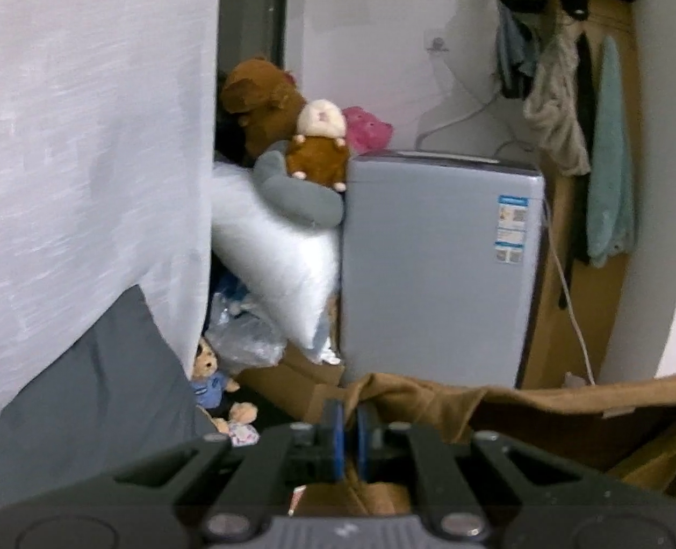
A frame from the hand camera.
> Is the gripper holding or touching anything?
It doesn't appear to be holding anything, though brown fabric lies right by its jaws.
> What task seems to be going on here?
Possibly handling the brown fabric
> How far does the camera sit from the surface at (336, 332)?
1012 millimetres
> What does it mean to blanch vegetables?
Boil briefly, then cool in ice water
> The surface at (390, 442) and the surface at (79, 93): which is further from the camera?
the surface at (79, 93)
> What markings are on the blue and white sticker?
Square codes and small print
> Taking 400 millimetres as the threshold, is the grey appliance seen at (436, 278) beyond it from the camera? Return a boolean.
true
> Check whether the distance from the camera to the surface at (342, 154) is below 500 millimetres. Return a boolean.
false
